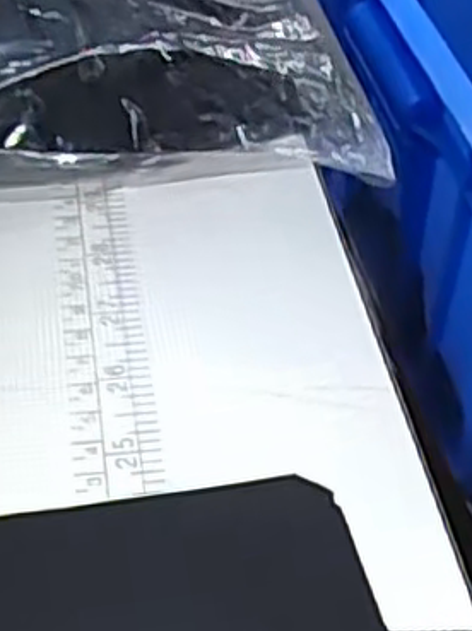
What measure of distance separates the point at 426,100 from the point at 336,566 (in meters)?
0.34

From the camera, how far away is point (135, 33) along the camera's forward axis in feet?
1.15

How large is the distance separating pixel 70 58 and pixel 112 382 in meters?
0.11

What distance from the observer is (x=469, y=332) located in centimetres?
52.7

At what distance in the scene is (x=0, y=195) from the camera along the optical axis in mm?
342

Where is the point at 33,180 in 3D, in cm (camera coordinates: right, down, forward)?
(-6.5, -4.3, 34.4)

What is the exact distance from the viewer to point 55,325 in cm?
30.7

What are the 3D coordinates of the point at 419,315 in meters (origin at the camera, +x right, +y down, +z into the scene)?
(0.099, 0.000, 0.585)

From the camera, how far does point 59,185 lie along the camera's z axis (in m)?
0.35

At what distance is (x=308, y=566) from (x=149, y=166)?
15.3 centimetres

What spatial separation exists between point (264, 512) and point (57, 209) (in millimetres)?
128

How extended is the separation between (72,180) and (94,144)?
0.01 m

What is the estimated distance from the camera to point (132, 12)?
355 mm

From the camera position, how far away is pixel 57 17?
1.139 feet

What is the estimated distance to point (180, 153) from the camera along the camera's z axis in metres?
0.35

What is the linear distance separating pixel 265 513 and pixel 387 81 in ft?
1.16

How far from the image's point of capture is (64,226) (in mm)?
335

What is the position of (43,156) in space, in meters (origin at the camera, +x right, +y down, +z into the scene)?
(-0.061, -0.051, 0.344)
